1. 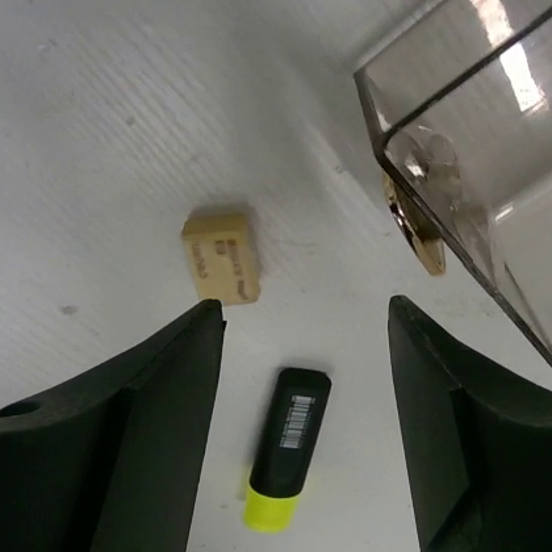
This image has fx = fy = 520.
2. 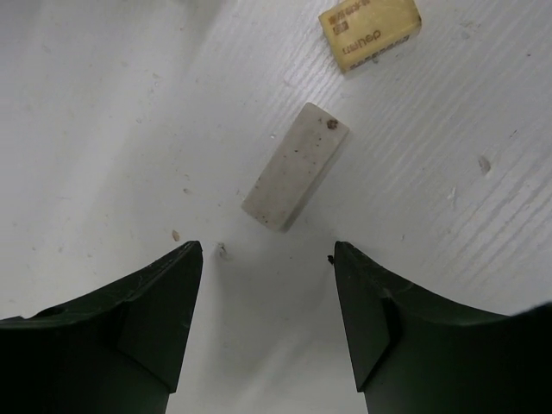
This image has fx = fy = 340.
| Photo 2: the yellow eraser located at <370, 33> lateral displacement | 4.0 centimetres to the right |
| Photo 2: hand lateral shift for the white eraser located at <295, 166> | 1.4 centimetres to the right |
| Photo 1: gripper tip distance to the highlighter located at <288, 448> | 11.9 centimetres |
